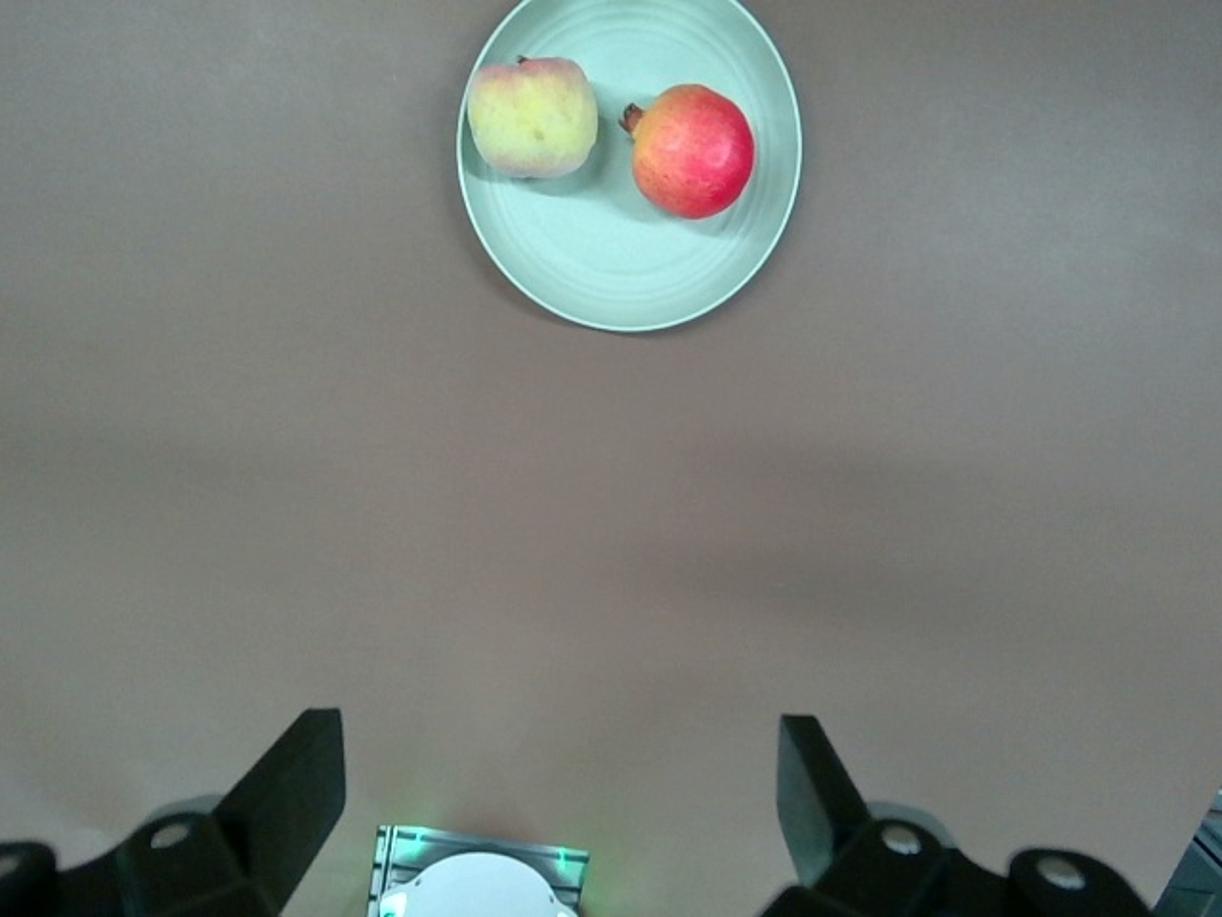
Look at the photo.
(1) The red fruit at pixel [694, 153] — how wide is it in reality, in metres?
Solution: roughly 0.073 m
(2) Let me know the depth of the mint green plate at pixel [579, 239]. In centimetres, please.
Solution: roughly 51.5 cm
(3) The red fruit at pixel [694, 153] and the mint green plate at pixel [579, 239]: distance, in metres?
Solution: roughly 0.110 m
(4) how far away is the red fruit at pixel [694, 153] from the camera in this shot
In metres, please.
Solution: roughly 0.436 m
